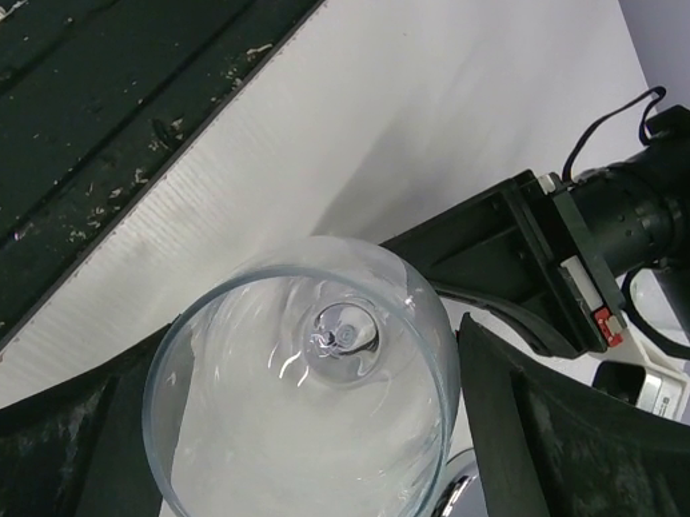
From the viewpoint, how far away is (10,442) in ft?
0.235

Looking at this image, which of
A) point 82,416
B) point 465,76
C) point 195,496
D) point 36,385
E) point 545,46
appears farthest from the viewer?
point 545,46

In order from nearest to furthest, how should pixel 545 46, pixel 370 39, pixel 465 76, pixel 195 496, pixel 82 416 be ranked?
pixel 82 416 → pixel 195 496 → pixel 370 39 → pixel 465 76 → pixel 545 46

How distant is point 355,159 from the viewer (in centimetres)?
34.0

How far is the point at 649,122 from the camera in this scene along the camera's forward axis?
0.312 metres

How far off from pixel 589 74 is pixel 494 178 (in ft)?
0.668

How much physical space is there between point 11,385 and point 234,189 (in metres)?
0.140

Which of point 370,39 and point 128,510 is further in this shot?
point 370,39

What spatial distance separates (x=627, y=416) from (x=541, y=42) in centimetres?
47.4

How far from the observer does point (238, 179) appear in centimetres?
28.7

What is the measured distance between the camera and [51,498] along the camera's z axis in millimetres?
78

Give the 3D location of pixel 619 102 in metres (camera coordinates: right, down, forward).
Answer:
(0.307, -0.174, 0.583)

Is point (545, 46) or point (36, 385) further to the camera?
point (545, 46)

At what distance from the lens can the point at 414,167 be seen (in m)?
0.375

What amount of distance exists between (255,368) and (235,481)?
0.035 meters

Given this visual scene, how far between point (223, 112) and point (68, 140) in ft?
0.260

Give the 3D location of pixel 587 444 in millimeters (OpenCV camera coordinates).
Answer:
(32, 25, 69)

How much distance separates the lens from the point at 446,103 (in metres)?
0.395

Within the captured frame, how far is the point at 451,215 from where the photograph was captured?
276 millimetres

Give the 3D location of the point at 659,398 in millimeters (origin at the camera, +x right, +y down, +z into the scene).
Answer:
(161, 72, 265)

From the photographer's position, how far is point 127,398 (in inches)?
4.16

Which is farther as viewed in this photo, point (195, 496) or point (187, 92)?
point (187, 92)

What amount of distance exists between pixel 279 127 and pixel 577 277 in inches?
7.09
